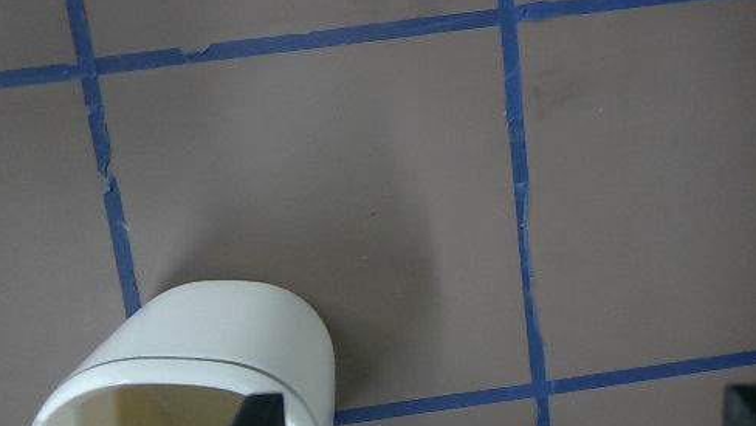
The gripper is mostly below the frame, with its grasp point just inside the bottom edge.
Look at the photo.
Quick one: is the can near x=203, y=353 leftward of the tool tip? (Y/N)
Y
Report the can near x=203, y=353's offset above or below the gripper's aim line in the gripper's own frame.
4.7cm down
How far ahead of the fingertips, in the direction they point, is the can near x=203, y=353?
about 14.9cm
